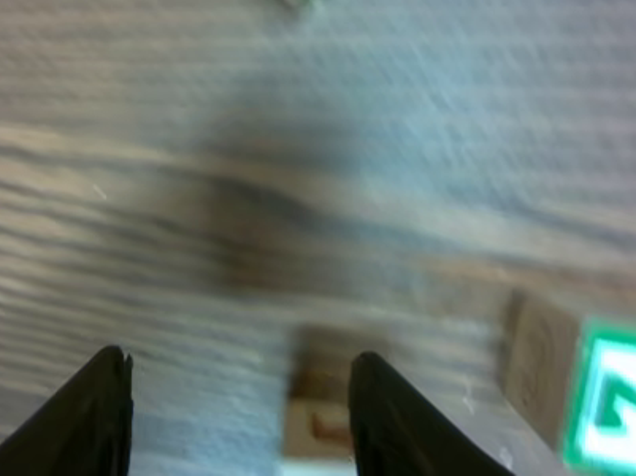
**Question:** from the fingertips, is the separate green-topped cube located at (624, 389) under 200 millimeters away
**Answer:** yes

